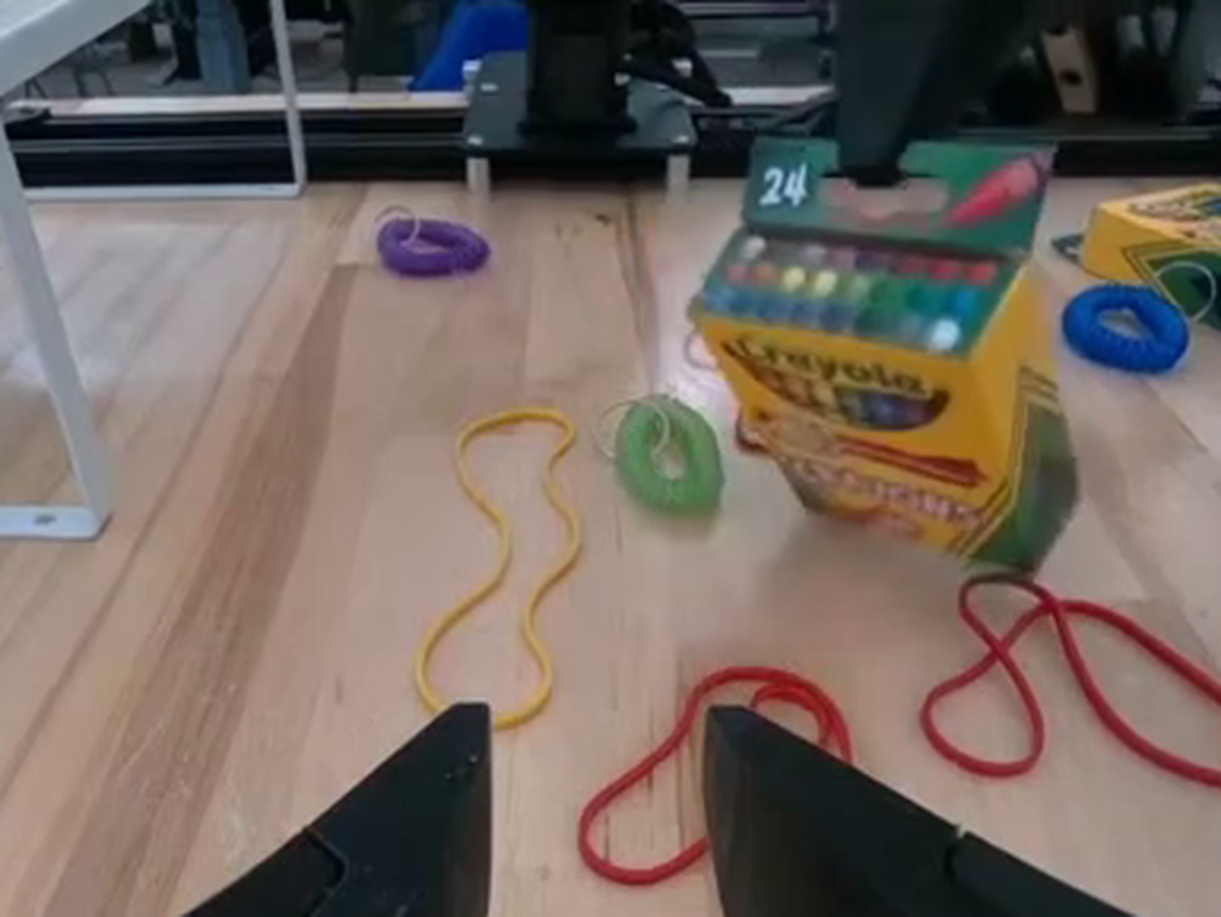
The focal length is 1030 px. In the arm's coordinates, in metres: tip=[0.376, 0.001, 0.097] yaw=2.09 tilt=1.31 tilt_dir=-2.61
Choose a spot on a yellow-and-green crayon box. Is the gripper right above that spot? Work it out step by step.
Yellow-and-green crayon box: at (864, 306)
Going straight down, the gripper lands: below the picture
Offset right in the picture ~ 0.066 m
Offset up in the picture ~ 0.136 m
Picture right, in the arm's axes = (cos(yaw), sin(yaw)) = (cos(2.09), sin(2.09)) = (-0.496, 0.868)
Picture up, in the arm's axes = (-sin(yaw), cos(yaw)) = (-0.868, -0.496)
Move = offset right * picture right + offset up * picture up = 0.066 * (-0.496, 0.868) + 0.136 * (-0.868, -0.496) = (-0.151, -0.010) m
Goal = tip + move = (0.376, 0.001) + (-0.151, -0.010) = (0.225, -0.009) m
Distance to move = sqrt((-0.151)**2 + (-0.010)**2) = 0.151 m
Lined up (within 0.02 m)? 0.151 >= 0.02, so no
